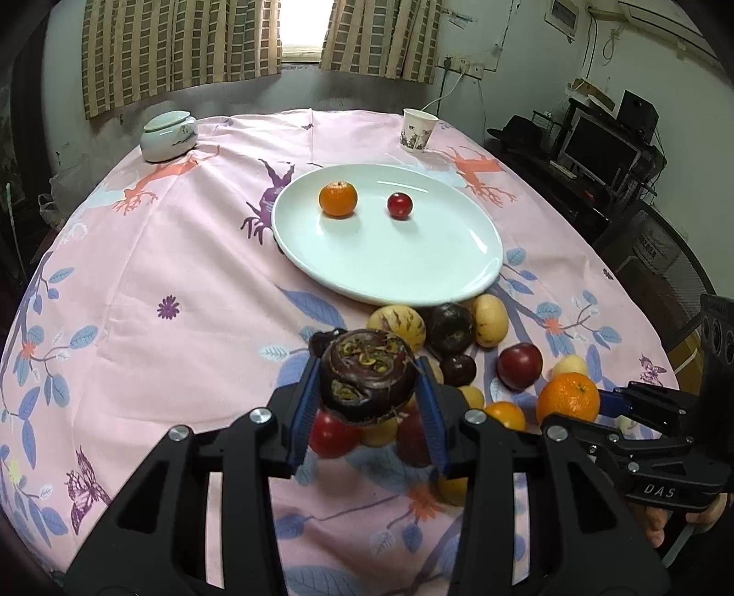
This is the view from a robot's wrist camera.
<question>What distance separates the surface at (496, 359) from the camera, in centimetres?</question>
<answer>About 22.9 cm from the camera.</answer>
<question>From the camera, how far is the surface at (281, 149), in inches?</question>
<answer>About 18.3 in.</answer>
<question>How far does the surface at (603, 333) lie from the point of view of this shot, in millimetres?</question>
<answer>Close to 256 mm.</answer>
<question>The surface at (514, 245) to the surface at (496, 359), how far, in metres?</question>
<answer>That's roughly 0.186 m.</answer>
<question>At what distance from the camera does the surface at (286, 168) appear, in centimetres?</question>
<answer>It's about 40.2 cm away.</answer>
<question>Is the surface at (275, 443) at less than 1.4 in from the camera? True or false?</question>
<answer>false</answer>
